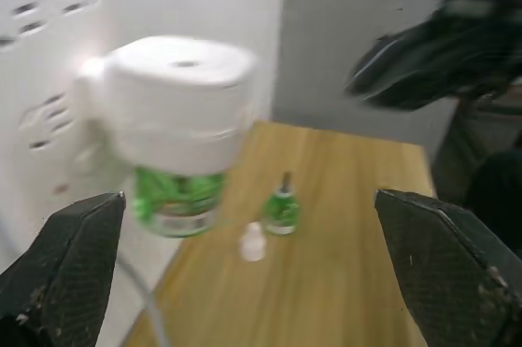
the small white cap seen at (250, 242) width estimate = 28mm
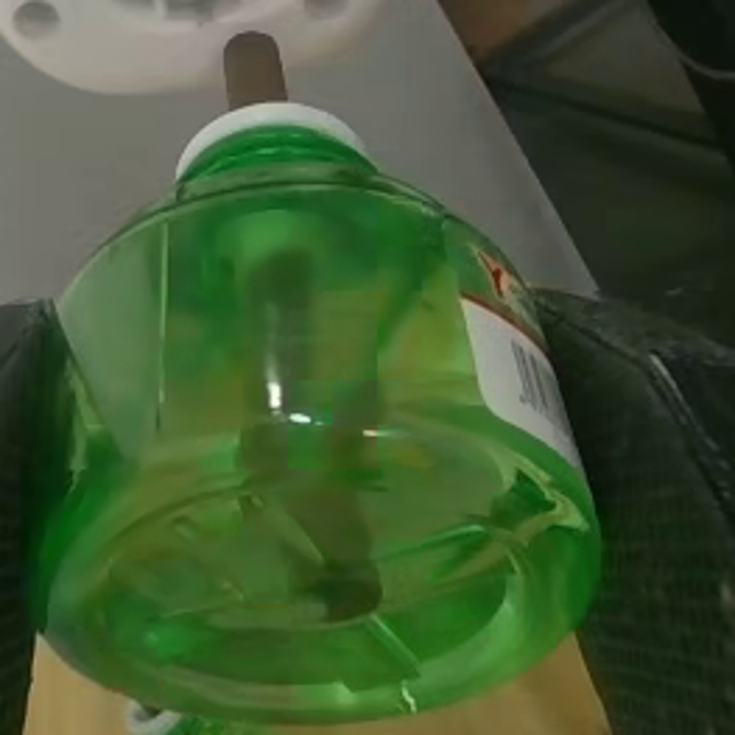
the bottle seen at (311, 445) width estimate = 36mm
